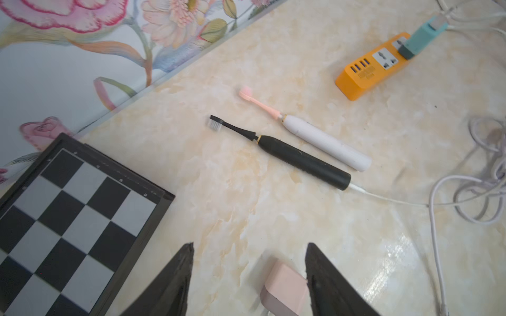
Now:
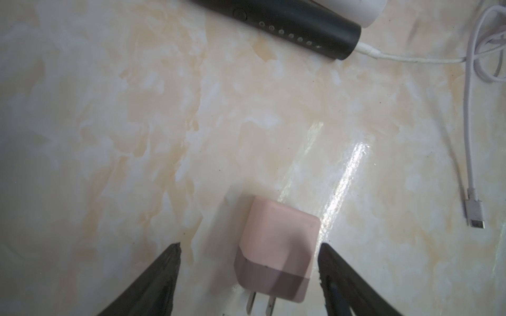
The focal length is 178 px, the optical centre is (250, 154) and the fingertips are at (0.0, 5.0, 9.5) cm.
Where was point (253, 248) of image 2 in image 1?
[271, 287]
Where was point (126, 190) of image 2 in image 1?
[218, 237]
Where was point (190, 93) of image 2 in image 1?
[254, 194]
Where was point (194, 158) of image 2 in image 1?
[250, 228]
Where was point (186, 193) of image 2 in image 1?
[243, 246]
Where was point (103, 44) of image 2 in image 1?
[222, 166]
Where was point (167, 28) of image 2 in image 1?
[250, 161]
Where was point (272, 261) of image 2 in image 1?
[280, 297]
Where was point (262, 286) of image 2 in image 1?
[272, 309]
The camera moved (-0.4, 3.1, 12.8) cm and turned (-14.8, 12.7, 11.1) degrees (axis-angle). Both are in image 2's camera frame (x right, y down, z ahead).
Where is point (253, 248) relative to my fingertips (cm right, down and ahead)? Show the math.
In image 1: (271, 287)
Lens distortion: small, but non-square pixels can throw off triangulation
Estimated depth ≈ 9.6 cm
Right of the camera ≈ 0.2 cm
Down from the camera ≈ 4.8 cm
From the fingertips = (right, down, depth) − fingertips = (0.2, 4.8, 9.6) − (0.0, 5.0, 9.5) = (0.2, -0.2, 0.1) cm
If I closed now, would that point be between the fingertips? yes
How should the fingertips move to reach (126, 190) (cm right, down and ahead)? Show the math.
In image 1: (218, 237)
Lens distortion: small
Corrected for the turn = (218, 237) rotated by (14.8, -12.7, -11.1) degrees = (192, 197)
Shift in x = 192 − 126 = 66 px
Pixels from centre = 192 − 250 = -58 px
Depth = (focal length × move right − pixels from centre × move ahead) / shift = (178 × (-0.4) − (-58) × 12.8) / 66 = (-71.2 − (-742.4)) / 66 = 671.2 / 66 = 10.2 cm
Right of the camera = (x − centre x) × depth / focal length = (126 − 250) × 10.2 / 178 = -7.1 cm
Down from the camera = (y − centre y) × depth / focal length = (190 − 154) × 10.2 / 178 = 2.1 cm
From the fingertips = (right, down, depth) − fingertips = (-7.1, 2.1, 10.2) − (0.0, 5.0, 9.5) = (-7.1, -2.9, 0.7) cm
If I closed now, would that point be between the fingertips? no
